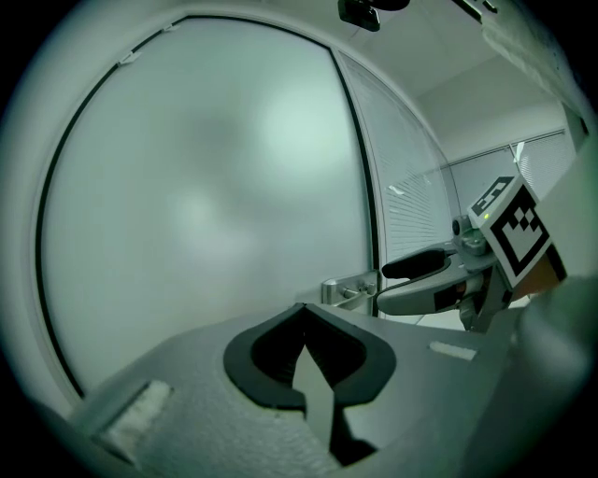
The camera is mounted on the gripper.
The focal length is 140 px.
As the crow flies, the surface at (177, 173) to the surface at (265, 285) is 26.2 centimetres.
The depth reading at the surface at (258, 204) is 25.4 centimetres.
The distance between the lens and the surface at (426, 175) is 72.7 centimetres.
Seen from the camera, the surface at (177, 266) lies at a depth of 18.5 centimetres.
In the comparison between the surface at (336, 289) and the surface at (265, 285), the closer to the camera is the surface at (265, 285).
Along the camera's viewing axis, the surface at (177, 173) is 18.9 centimetres out.
